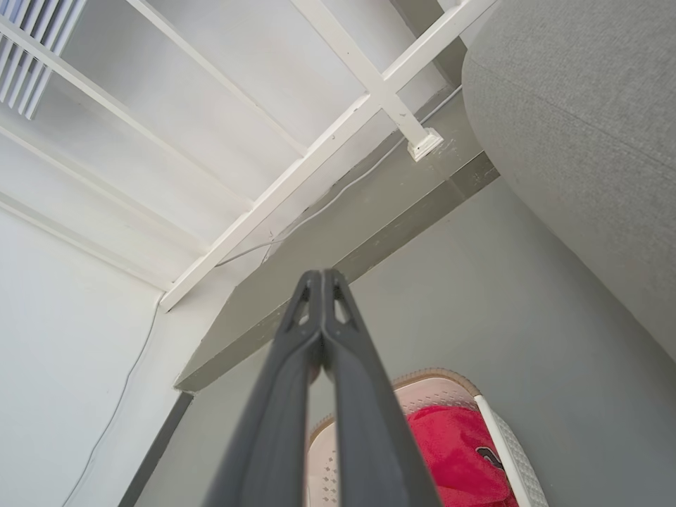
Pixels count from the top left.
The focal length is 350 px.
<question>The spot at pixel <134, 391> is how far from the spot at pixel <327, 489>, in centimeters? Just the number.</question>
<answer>78.9</answer>
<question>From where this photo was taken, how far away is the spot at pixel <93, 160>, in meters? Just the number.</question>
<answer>0.879</answer>
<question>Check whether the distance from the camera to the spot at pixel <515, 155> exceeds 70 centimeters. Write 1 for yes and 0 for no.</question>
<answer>0</answer>
